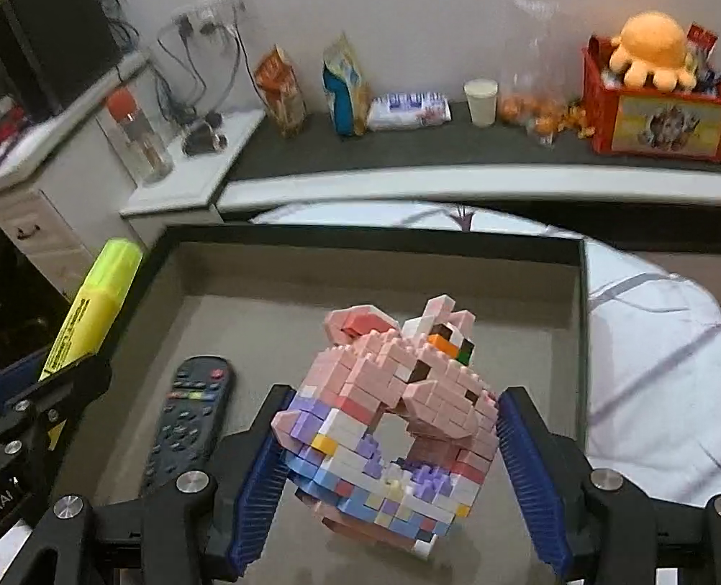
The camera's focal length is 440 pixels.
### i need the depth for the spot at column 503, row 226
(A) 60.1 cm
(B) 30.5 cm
(B)

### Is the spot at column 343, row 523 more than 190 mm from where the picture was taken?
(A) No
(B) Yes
(A)

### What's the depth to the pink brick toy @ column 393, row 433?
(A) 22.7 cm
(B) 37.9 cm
(A)

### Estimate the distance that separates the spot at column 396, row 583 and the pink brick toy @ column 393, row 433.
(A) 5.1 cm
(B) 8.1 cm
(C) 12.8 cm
(B)

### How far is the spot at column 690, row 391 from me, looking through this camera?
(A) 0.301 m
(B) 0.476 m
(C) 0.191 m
(C)

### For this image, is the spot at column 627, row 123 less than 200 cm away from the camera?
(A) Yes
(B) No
(A)

